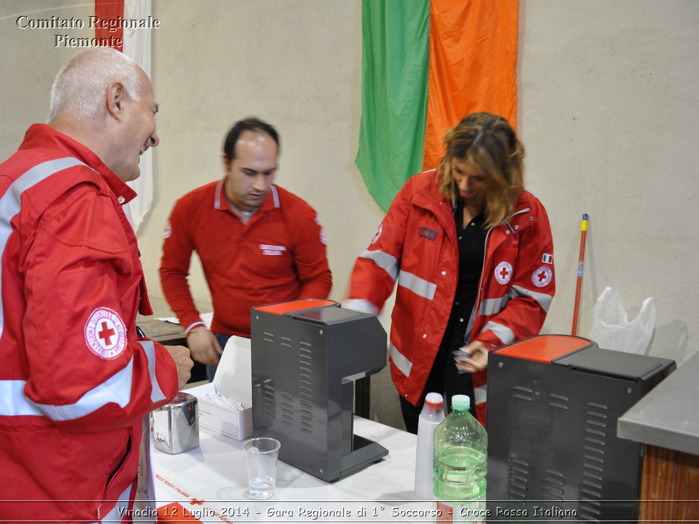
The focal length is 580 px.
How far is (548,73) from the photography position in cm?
279

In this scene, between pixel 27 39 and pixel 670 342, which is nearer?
pixel 670 342

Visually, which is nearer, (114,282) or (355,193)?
(114,282)

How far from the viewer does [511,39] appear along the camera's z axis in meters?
2.84

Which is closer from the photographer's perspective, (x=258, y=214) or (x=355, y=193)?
(x=258, y=214)

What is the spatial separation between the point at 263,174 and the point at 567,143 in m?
1.50

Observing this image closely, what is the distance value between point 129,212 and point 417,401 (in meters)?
4.39

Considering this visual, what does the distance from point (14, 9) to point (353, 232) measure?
5.18m

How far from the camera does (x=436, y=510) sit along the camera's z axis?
3.73 ft

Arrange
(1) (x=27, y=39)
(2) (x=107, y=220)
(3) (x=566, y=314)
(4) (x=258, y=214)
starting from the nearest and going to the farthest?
(2) (x=107, y=220), (4) (x=258, y=214), (3) (x=566, y=314), (1) (x=27, y=39)

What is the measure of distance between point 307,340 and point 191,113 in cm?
394

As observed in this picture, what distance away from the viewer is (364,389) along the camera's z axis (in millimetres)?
2717

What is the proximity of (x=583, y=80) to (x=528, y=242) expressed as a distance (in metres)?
1.14

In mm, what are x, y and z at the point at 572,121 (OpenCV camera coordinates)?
(1052, -663, 2738)

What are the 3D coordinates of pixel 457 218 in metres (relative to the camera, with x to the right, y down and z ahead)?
(0.38, -0.15, 2.04)

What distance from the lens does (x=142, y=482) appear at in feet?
4.09

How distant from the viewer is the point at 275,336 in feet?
4.92

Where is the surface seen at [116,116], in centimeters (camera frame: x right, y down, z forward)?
(-47, -30, 118)

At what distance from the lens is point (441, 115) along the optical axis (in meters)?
3.11

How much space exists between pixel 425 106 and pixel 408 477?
2254 mm

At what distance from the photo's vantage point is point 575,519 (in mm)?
1002

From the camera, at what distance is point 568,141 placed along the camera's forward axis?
9.06 feet

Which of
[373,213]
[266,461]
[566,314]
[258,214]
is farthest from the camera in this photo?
[373,213]
